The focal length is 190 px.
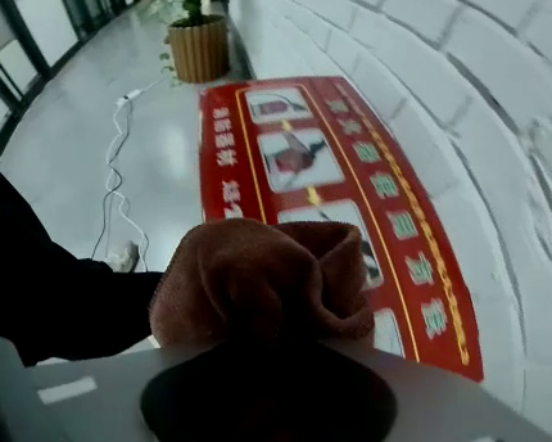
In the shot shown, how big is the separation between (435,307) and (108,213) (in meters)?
1.057

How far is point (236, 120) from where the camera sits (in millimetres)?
178

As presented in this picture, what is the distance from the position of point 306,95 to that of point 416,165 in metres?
0.155

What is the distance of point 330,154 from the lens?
0.520ft

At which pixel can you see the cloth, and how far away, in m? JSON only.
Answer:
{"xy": [258, 283], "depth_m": 0.092}

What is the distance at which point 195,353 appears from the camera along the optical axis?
0.067 meters

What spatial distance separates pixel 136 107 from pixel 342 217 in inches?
57.86

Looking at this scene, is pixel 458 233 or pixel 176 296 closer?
pixel 176 296

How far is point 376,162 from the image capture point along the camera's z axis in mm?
157

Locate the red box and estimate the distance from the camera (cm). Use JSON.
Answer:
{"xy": [303, 149], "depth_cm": 16.1}

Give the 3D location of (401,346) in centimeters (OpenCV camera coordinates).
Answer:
(8.0, 7.8, 9.5)

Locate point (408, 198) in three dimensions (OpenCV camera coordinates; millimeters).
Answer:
(109, -21, 142)

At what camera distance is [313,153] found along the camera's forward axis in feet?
0.522

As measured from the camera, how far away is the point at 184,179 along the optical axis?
79.9 cm

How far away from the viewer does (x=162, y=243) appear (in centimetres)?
68.1

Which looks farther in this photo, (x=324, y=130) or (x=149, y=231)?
(x=149, y=231)

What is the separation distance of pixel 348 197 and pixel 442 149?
0.142m

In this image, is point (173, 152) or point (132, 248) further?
point (173, 152)

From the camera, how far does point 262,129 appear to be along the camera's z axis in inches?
6.76
